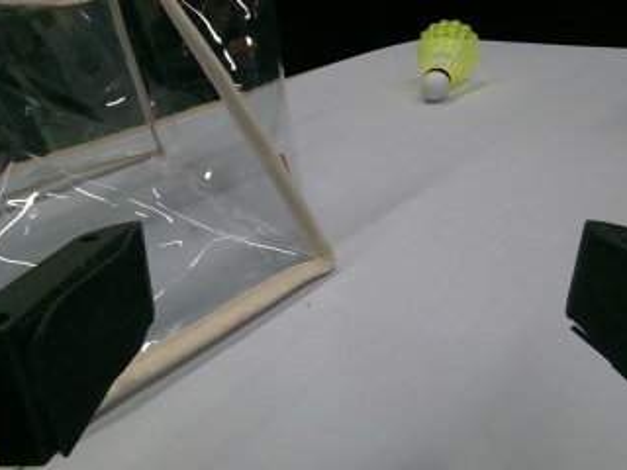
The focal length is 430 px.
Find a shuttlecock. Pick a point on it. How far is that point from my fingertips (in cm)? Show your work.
Where the fingertips would meet: at (369, 242), depth ~ 11.2 cm
Shuttlecock: at (447, 44), depth ~ 41.5 cm
Forward = object depth - fingertip depth = 41.5 - 11.2 = 30.3 cm
Right of the fingertips ~ 10.4 cm
Down from the fingertips ~ -19.0 cm
Straight-line distance = sqrt(forward**2 + right**2 + down**2) = sqrt(30.3**2 + 10.4**2 + (-19.0)**2) = 37.2 cm
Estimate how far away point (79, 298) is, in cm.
6.8
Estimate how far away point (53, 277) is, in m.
0.067
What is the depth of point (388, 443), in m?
0.135
